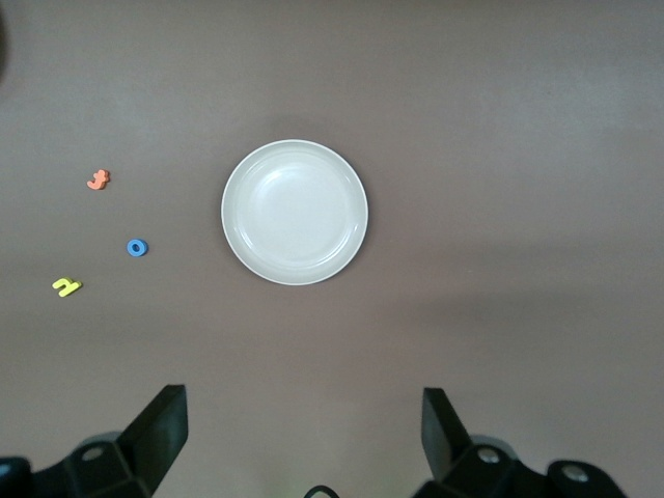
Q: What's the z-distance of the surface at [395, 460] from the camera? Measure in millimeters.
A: approx. 651 millimeters
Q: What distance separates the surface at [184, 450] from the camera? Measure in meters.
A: approx. 0.646 meters
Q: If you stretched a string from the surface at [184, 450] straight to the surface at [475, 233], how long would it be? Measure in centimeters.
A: approx. 57.1 centimeters
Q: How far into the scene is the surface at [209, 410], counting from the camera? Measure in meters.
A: approx. 0.631 meters
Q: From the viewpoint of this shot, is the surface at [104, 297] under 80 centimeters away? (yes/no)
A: yes
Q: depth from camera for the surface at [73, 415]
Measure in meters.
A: approx. 0.632 meters
